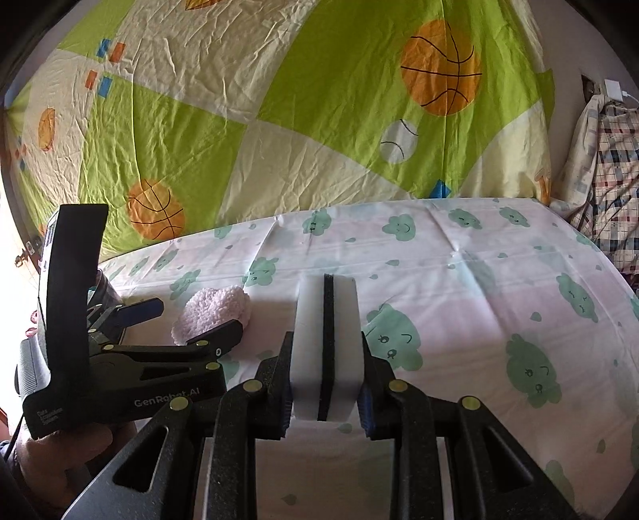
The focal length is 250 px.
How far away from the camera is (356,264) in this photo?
259mm

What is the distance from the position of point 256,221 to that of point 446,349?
0.353m

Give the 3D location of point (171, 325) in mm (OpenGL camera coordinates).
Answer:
(-172, -57, -237)

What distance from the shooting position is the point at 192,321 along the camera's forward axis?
18.1 centimetres

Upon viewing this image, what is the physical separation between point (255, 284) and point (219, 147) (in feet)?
0.766

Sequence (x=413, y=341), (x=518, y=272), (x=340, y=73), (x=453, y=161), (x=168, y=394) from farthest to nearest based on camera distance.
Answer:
(x=453, y=161) > (x=340, y=73) > (x=518, y=272) > (x=413, y=341) > (x=168, y=394)

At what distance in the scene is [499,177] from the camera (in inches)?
12.39

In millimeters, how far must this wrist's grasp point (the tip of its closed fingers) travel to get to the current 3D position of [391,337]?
72

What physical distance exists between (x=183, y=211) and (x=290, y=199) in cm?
20.8

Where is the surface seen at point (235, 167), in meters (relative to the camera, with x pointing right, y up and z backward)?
(-0.141, 0.175, -0.351)

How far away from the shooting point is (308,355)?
86 mm

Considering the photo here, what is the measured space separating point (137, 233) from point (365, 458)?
564 millimetres

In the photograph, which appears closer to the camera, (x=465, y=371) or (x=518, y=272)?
(x=465, y=371)

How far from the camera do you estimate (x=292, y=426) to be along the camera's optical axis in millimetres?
135

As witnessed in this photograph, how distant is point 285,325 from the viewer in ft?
0.679

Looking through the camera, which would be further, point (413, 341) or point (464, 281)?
point (464, 281)

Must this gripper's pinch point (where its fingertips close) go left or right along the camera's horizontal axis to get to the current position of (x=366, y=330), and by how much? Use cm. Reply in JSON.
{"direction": "right", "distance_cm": 3.4}

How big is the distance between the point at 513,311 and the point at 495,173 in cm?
28.3

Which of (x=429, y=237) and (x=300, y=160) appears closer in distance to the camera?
(x=429, y=237)

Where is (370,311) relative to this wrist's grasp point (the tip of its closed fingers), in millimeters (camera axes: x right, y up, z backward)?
(40, 7, -74)

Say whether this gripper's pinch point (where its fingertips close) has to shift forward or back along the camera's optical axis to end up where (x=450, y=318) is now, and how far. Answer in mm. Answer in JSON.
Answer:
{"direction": "forward", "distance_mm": 47}

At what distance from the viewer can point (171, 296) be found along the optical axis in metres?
0.287

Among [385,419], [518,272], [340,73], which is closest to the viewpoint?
[385,419]

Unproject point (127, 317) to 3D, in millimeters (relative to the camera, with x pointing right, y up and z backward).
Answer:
(-172, -37, -165)

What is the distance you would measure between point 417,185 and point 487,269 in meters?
0.201

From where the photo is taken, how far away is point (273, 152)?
0.340 meters

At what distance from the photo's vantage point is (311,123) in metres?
0.312
